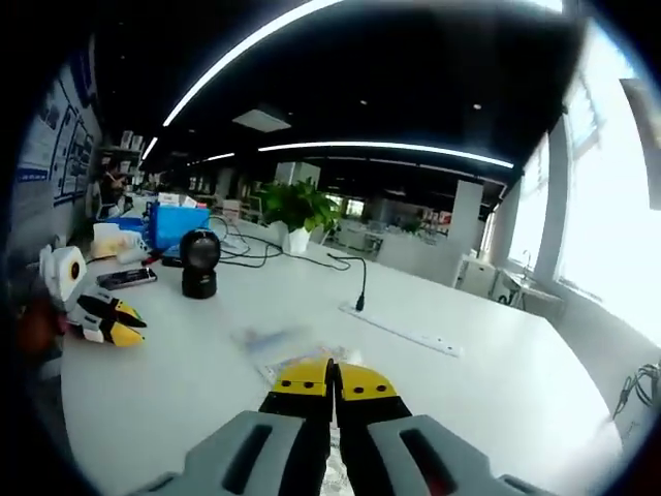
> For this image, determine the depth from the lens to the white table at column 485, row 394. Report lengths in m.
Its depth is about 0.240 m.
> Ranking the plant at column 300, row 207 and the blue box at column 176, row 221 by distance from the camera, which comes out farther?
The plant is farther.
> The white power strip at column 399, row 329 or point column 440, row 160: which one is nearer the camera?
It's the white power strip at column 399, row 329.
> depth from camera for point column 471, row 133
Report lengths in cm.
Its depth is about 256.2 cm.
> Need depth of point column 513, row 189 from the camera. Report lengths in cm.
339.0 cm from the camera.
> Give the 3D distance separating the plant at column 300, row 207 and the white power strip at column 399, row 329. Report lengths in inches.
Estimated: 24.4 in.
